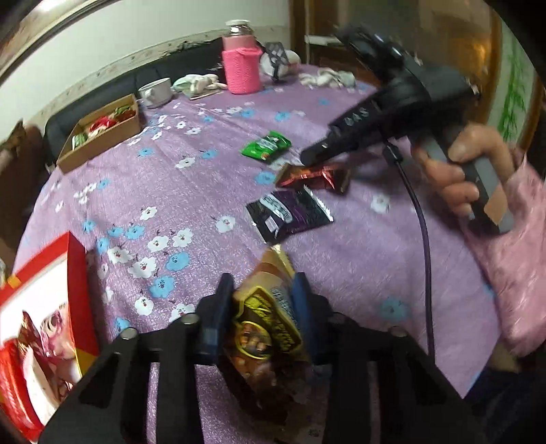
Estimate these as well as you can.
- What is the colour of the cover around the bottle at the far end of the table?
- Pink
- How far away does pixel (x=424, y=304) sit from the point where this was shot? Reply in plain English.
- The camera is separated from pixel (x=424, y=304) by 119mm.
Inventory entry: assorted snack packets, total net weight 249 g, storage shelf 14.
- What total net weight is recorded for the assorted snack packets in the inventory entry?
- 249 g
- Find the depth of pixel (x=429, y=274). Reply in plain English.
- Pixel (x=429, y=274) appears at a camera distance of 134mm.
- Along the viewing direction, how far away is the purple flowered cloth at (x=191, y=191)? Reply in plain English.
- The estimated depth of the purple flowered cloth at (x=191, y=191) from the camera is 213mm.
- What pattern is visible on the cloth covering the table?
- The cloth has a pattern of small white and blue flowers.
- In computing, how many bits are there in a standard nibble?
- Four bits
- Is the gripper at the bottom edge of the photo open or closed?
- Closed around a packet
